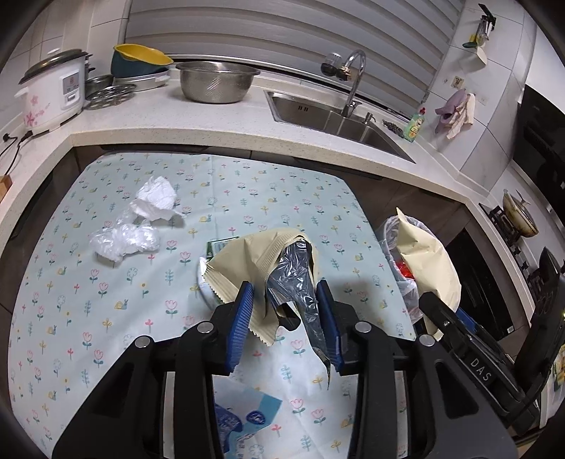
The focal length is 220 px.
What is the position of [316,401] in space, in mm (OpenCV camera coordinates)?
(39, 202, 195)

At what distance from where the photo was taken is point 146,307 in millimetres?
220

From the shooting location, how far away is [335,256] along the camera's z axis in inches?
14.08

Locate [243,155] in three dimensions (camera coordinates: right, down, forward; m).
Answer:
(-0.097, -0.180, 0.502)

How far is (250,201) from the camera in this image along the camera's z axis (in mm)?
397

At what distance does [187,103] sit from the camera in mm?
509

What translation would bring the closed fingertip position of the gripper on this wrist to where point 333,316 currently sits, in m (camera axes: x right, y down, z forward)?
(0.021, 0.002, -0.045)

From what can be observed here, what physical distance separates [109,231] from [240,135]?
333mm

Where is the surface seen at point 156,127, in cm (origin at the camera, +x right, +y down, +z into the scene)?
(-27.8, -22.3, 38.1)

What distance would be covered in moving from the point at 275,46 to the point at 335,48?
0.928ft

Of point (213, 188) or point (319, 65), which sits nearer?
point (213, 188)

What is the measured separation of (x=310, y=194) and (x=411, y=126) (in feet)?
3.02

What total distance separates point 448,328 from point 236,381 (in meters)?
0.21

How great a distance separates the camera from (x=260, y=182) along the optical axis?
444mm

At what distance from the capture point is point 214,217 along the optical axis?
1.143 ft

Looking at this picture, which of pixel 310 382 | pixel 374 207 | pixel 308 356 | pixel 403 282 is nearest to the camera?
pixel 310 382

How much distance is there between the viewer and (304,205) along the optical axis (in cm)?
42.8

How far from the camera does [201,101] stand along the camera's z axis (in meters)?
0.53

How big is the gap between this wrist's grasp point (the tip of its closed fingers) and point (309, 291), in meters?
0.03

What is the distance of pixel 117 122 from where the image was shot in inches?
14.45

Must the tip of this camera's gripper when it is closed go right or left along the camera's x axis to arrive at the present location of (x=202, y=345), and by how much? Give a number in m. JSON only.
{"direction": "left", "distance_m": 0.029}

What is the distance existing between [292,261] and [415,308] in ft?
1.23

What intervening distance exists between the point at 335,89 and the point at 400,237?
102.9cm

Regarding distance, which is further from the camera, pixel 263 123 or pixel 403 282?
pixel 263 123

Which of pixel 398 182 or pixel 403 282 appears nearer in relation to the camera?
pixel 403 282

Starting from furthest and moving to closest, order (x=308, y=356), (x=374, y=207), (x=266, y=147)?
(x=374, y=207) > (x=266, y=147) > (x=308, y=356)

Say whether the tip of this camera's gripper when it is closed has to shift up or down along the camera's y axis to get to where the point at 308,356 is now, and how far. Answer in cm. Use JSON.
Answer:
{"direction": "down", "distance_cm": 12.2}
